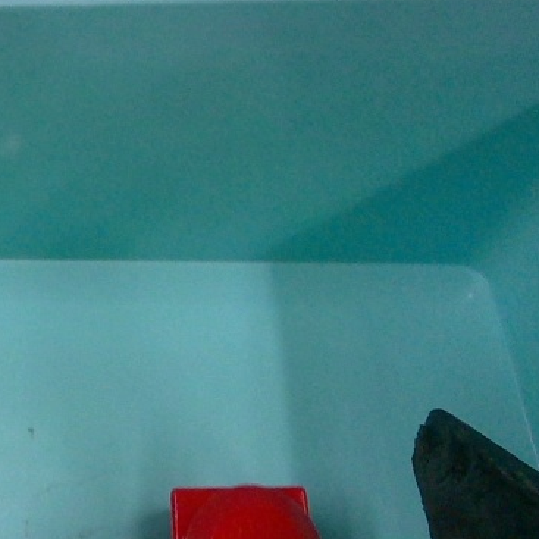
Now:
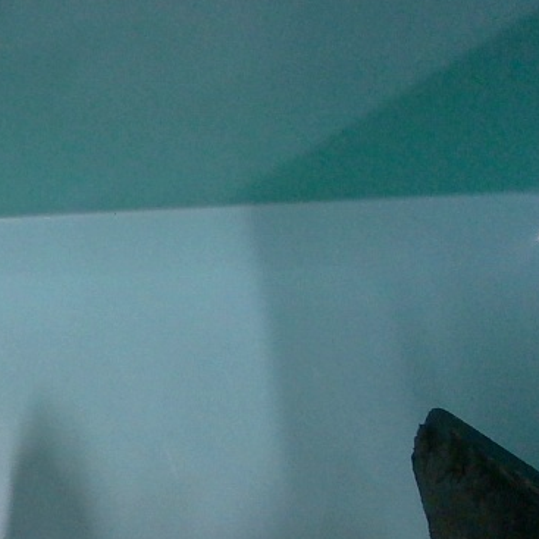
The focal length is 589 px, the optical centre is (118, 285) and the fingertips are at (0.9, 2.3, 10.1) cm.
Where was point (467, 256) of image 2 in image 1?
[418, 306]
